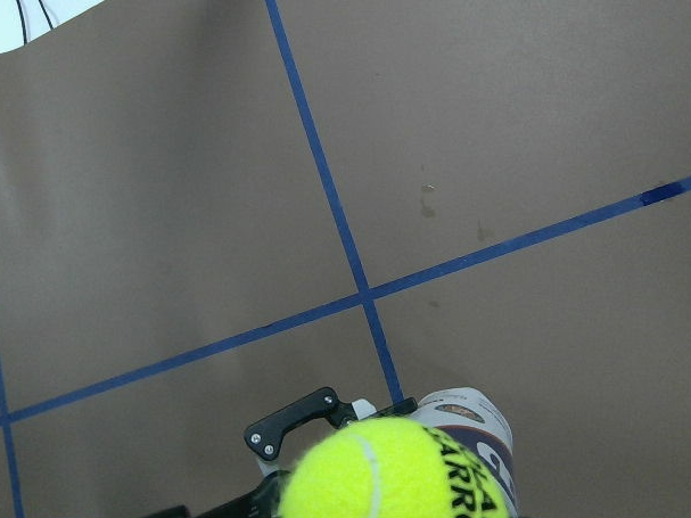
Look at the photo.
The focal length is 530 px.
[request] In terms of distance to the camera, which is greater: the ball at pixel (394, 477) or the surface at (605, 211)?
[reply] The surface at (605, 211).
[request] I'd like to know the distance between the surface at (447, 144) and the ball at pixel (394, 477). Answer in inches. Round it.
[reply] 14 inches.
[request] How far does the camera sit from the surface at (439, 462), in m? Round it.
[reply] 0.13 metres.
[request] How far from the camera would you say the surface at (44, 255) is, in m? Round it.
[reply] 0.55 metres.
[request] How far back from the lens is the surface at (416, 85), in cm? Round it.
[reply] 46 centimetres.
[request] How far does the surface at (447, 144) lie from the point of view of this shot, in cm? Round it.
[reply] 44 centimetres.
